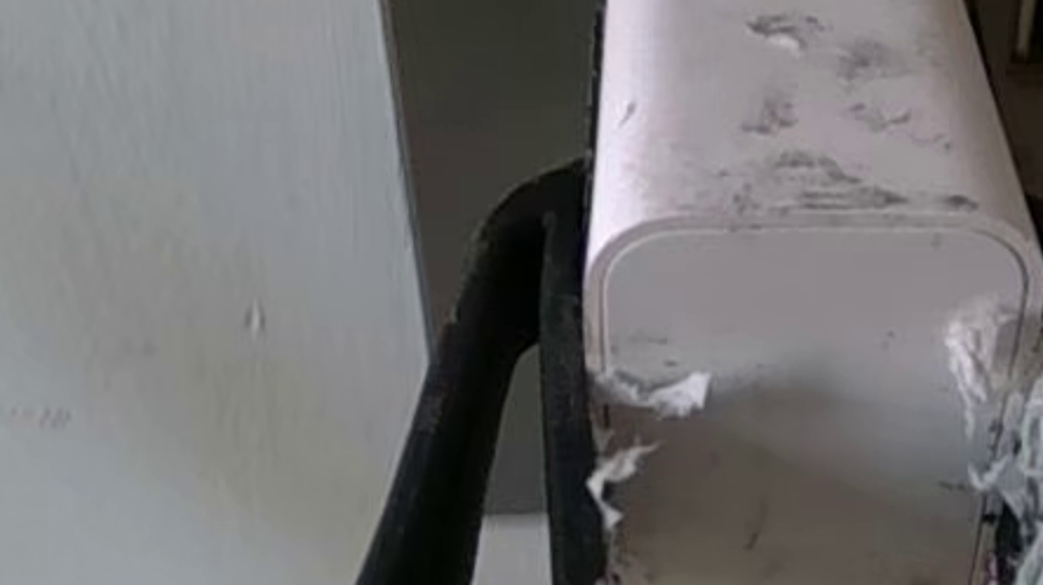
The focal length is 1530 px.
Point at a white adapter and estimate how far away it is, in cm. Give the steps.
Pixel: (809, 231)
Edges: (586, 325), (1034, 325)
Span in the image = 1034 - 586 = 448 px
True span ≈ 2.9 cm
Distance from the camera = focal length × true span / span in the image = 1530 × 2.9 / 448 = 9.9 cm
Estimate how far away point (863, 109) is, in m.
0.106
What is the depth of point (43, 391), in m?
0.179
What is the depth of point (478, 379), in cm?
10.7
